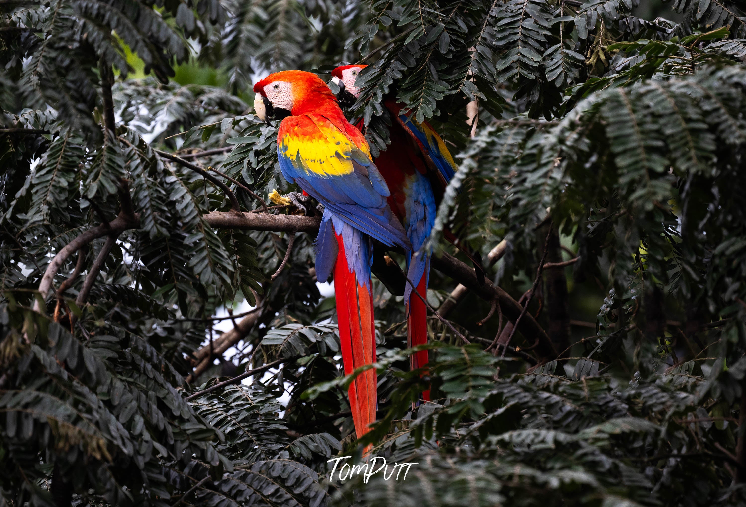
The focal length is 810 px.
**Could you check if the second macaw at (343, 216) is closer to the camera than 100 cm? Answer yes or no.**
No.

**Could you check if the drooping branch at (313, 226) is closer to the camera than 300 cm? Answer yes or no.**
Yes.

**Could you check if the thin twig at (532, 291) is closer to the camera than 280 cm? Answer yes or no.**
Yes.

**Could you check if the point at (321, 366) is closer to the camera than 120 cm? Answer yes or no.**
No.

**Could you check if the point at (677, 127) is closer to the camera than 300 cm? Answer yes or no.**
Yes.

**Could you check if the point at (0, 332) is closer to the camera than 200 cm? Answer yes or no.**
Yes.

